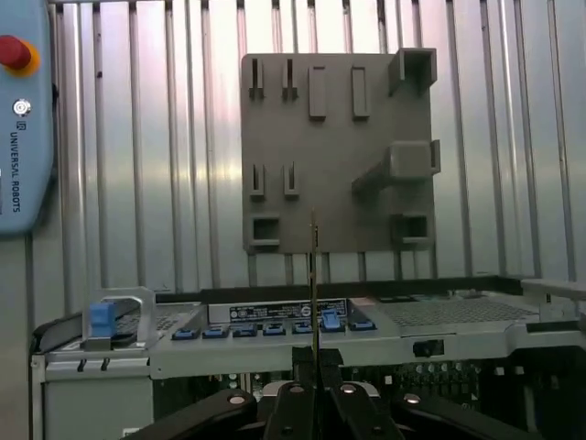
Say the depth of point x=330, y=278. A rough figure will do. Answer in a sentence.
Point x=330, y=278 has a depth from the camera of 39 cm.
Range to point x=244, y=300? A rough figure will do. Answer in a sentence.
In camera coordinates, point x=244, y=300 has a depth of 37 cm.
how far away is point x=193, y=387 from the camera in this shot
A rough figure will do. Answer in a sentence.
Looking through the camera, point x=193, y=387 is about 31 cm away.
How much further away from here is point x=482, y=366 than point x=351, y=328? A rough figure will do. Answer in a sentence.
Point x=482, y=366 sits deeper in the scene than point x=351, y=328, by 13 cm.
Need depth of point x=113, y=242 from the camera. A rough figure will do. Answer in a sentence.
Looking through the camera, point x=113, y=242 is about 39 cm away.
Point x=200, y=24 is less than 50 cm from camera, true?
yes
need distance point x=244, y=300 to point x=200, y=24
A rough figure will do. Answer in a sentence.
A straight line from point x=244, y=300 to point x=200, y=24 would be 31 cm long.
